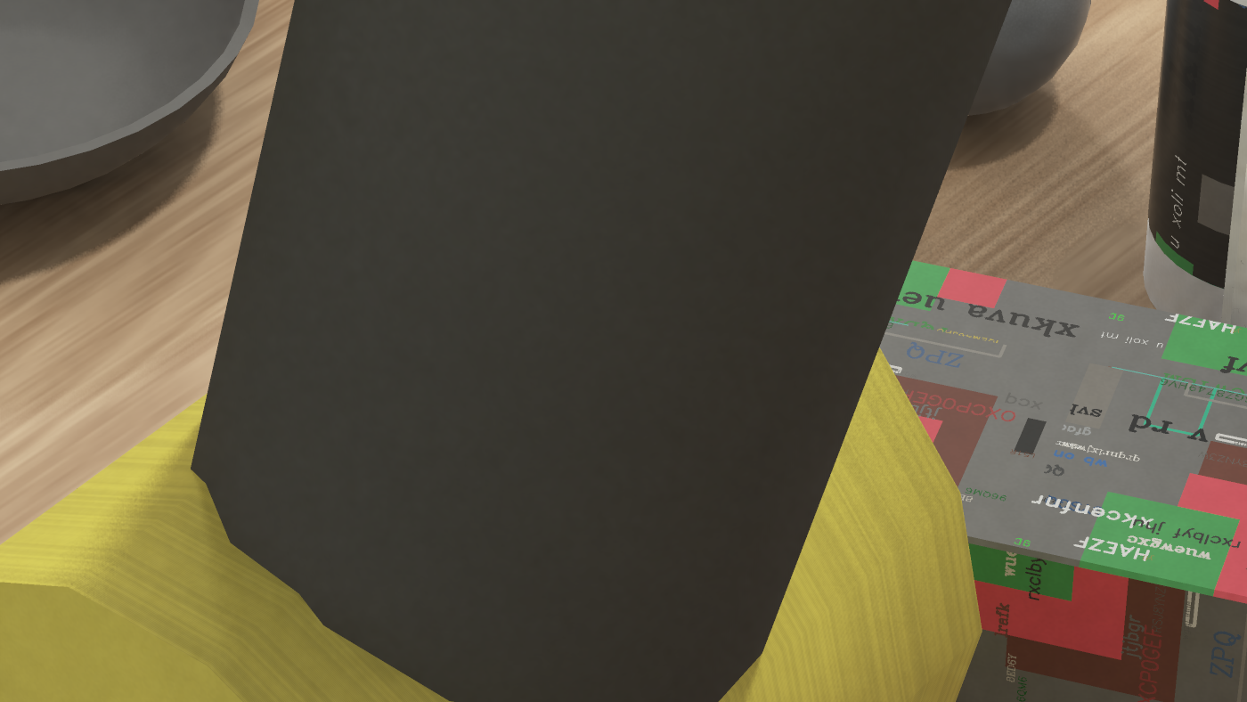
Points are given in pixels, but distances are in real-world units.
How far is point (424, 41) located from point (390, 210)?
27 millimetres

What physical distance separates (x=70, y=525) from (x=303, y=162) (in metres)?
0.083

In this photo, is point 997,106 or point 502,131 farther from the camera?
point 997,106

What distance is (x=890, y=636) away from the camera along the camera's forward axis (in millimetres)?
652

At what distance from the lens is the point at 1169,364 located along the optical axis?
0.800 meters

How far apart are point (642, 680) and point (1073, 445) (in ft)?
0.656

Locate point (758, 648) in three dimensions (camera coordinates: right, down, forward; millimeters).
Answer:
(18, 41, 625)

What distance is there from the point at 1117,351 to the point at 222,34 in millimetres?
244

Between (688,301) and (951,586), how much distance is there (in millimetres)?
135

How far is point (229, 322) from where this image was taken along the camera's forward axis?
0.595 m

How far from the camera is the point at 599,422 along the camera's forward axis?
555mm

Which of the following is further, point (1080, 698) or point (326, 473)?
point (1080, 698)

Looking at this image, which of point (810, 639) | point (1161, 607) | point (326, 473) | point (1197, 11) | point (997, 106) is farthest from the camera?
point (997, 106)

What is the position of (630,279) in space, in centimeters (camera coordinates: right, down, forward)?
(0.1, -0.8, 53.5)

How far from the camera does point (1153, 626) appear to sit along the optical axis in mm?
762

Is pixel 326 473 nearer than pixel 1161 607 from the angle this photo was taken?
Yes

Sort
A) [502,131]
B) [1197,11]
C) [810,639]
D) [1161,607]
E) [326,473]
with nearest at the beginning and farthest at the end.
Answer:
[502,131] < [326,473] < [810,639] < [1161,607] < [1197,11]

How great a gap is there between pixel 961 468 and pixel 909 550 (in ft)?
0.422

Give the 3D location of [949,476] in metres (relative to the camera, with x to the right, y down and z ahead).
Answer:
(0.047, 0.018, 0.657)

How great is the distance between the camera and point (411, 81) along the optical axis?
1.735ft

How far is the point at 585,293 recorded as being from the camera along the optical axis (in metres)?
0.537

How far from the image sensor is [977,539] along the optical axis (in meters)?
0.764

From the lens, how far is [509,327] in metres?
0.544
